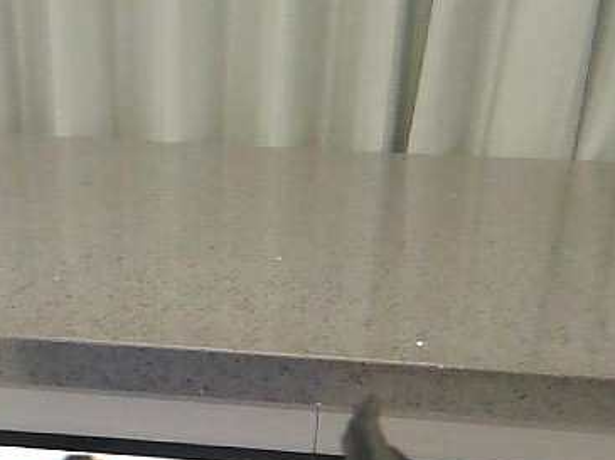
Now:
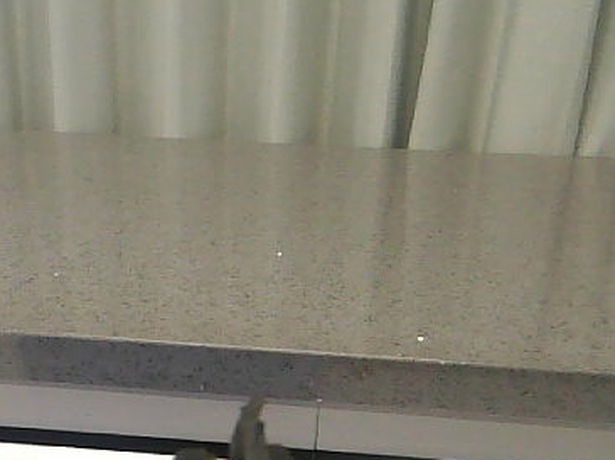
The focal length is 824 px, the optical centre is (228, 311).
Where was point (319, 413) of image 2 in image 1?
[318, 417]
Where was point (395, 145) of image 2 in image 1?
[393, 149]
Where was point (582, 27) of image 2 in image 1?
[580, 31]
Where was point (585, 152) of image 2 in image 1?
[584, 156]
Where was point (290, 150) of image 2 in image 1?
[289, 155]
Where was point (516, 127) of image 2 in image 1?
[515, 130]
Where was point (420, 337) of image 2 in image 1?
[419, 342]
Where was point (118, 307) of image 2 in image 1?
[118, 311]
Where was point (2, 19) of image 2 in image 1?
[2, 23]
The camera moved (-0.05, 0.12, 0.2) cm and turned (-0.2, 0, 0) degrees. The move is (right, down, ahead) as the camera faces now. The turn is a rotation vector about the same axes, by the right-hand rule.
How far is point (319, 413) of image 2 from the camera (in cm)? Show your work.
Match in image 1: (318, 417)
Lens distortion: small
With the camera's turn undone = (318, 417) rotated by (0.2, 0, 0) degrees = (318, 414)
Shift in x = 318 - 319 = -1 px, too small to triangulate
Depth by eye ≈ 61.0 cm
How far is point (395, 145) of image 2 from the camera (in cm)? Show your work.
Match in image 1: (393, 149)
Lens distortion: small
With the camera's turn undone = (393, 149) rotated by (0.2, 0, 0) degrees = (393, 146)
Shift in x = 393 - 395 = -2 px, too small to triangulate
Depth by eye ≈ 114.4 cm
